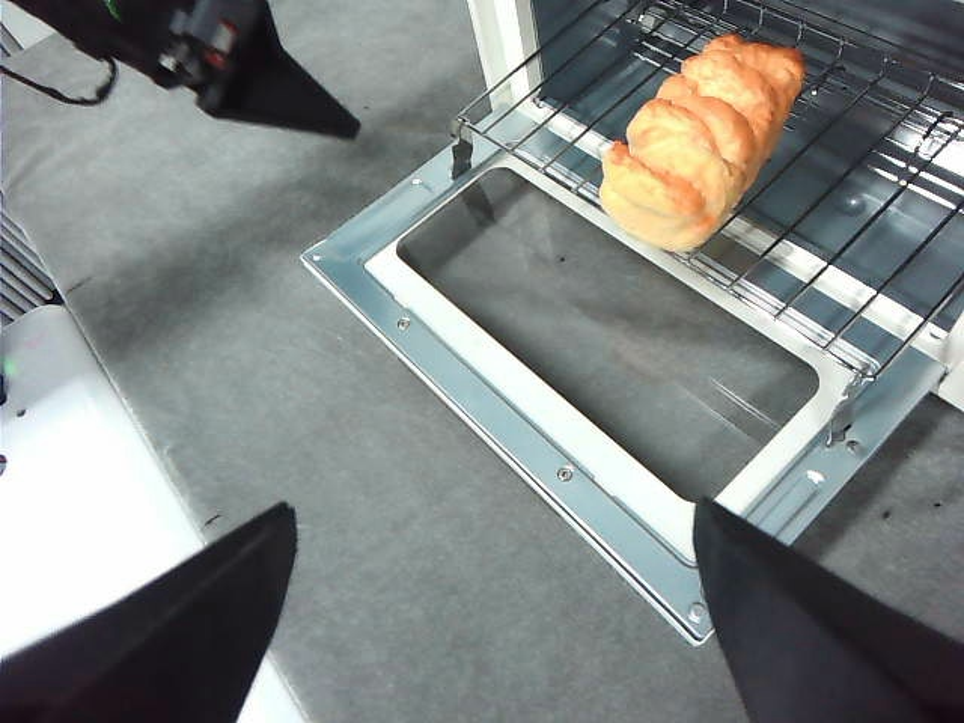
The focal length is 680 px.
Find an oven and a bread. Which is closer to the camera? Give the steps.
Oven: pixel (643, 380), depth ≈ 35.9 cm
Bread: pixel (701, 139), depth ≈ 28.0 cm
Comparison: 28.0 < 35.9
Answer: bread
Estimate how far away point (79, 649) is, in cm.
7.6
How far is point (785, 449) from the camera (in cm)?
29.3
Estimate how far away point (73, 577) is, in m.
0.355
